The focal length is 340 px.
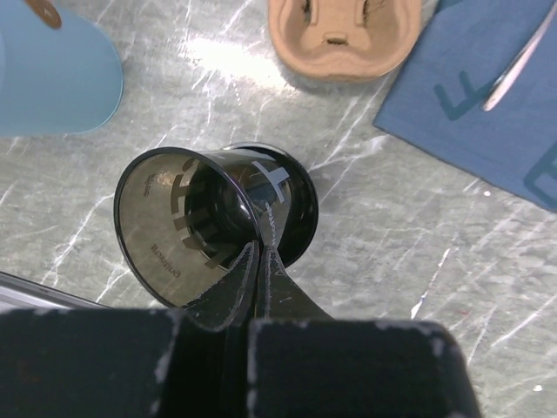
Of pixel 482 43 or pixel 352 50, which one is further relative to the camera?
pixel 482 43

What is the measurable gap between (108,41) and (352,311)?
0.352m

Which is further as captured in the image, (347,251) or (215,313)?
(347,251)

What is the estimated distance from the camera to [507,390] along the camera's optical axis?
1.272ft

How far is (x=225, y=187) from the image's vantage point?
22.6cm

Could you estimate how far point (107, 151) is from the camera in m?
0.331

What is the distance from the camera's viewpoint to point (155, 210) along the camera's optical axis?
0.192 metres

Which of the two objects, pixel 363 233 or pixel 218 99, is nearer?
pixel 218 99

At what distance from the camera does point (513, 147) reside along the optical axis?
12.40 inches

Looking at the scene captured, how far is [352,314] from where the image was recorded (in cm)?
36.8

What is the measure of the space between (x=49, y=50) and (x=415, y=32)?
0.810 ft

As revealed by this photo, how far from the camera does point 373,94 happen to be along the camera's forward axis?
31.0 centimetres

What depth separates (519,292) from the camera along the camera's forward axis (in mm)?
356

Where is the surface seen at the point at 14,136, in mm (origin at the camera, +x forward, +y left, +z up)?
(242, 189, 54)

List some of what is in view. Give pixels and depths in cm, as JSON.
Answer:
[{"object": "cup", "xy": [210, 223], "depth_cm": 22.3}, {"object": "carrier", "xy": [344, 35], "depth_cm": 27.3}]

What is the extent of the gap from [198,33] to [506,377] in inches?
19.14

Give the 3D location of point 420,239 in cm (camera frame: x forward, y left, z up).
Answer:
(34.4, -14.5, -2.9)

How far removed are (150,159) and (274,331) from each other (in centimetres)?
15.2
